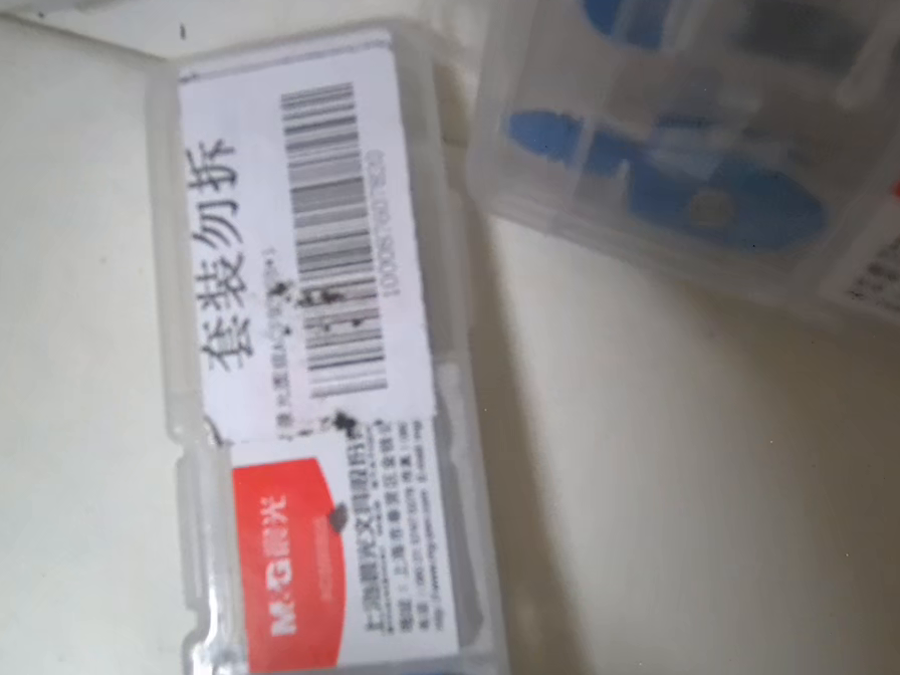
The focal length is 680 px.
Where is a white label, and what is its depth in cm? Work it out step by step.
Location: (305, 274)
Edge pixels: (280, 49), (322, 427)
Apparent span = √((322 − 280)² + (427 − 49)²) = 380 px
True span ≈ 4.6 cm
Distance from the camera = focal length × true span / apparent span = 680 × 4.6 / 380 = 8.2 cm
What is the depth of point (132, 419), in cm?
10.2
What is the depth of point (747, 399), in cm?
9.6
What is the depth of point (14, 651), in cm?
9.8
